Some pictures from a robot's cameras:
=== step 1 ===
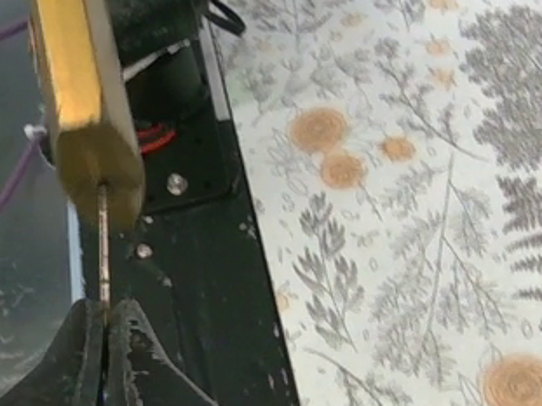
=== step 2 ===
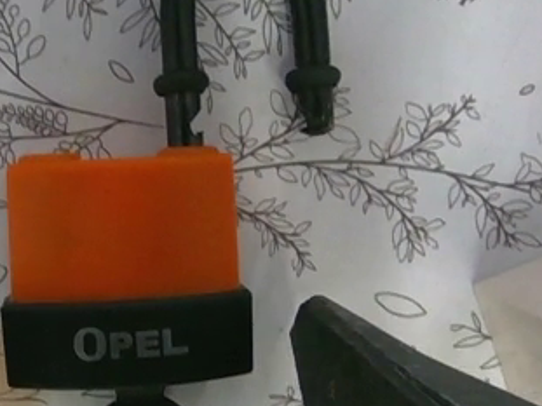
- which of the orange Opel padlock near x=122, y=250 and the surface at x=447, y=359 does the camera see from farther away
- The farther one is the surface at x=447, y=359.
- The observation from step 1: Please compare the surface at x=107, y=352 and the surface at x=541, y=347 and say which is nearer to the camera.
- The closer one is the surface at x=107, y=352.
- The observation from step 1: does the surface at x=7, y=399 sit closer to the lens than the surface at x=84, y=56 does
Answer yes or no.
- Yes.
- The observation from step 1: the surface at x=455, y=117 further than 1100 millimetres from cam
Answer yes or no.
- No.
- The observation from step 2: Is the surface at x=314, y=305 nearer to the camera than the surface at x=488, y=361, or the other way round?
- Looks like the surface at x=314, y=305.
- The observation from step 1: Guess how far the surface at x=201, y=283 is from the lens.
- I'd estimate 488 millimetres.
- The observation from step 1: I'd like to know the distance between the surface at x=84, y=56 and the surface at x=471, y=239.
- Around 389 millimetres, point to point.
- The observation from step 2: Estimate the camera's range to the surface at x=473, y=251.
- It's 168 millimetres away.
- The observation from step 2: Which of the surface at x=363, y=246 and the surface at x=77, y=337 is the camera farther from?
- The surface at x=363, y=246 is more distant.
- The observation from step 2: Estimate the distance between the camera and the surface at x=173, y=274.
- Approximately 136 millimetres.
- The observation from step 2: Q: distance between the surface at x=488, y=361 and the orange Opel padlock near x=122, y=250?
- About 84 millimetres.
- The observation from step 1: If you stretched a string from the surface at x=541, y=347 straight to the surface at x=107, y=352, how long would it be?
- Estimated: 373 millimetres.
